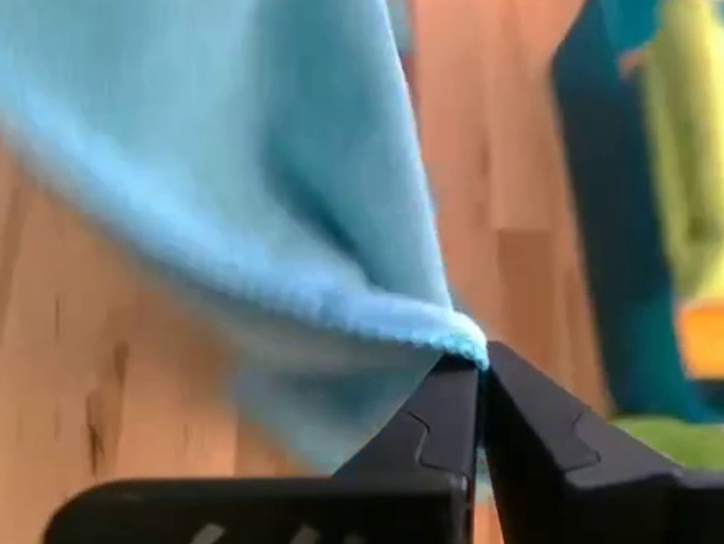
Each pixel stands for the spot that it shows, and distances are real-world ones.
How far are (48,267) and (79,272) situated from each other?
1.2 centimetres

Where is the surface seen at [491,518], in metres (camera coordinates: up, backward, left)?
(-0.122, -0.256, -0.065)

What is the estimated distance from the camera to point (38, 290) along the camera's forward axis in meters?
0.23

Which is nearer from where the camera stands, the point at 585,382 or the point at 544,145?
the point at 585,382

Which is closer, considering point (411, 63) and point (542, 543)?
point (542, 543)

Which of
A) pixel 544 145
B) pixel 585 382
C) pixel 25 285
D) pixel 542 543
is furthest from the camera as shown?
pixel 544 145

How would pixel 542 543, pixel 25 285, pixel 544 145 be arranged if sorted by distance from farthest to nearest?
1. pixel 544 145
2. pixel 25 285
3. pixel 542 543

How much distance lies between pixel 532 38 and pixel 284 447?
0.30 meters

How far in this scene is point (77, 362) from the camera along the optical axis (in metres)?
0.23

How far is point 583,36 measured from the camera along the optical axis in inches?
11.98

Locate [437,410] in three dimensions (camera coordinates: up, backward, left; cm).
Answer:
(-1.9, -7.3, -1.1)

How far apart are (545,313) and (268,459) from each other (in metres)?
0.17

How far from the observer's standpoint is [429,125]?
30.7 cm

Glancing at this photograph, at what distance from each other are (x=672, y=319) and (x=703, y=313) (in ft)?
0.15

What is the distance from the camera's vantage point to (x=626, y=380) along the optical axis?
272 mm

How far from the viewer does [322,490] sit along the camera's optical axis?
0.04 m

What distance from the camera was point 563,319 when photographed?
297 mm

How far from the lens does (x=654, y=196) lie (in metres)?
0.25

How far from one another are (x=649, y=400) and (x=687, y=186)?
109 mm

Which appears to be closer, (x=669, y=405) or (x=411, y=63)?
(x=669, y=405)

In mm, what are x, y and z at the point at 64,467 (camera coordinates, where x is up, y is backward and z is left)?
(-76, -219, 114)

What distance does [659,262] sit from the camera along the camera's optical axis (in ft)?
0.81

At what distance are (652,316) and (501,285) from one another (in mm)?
80
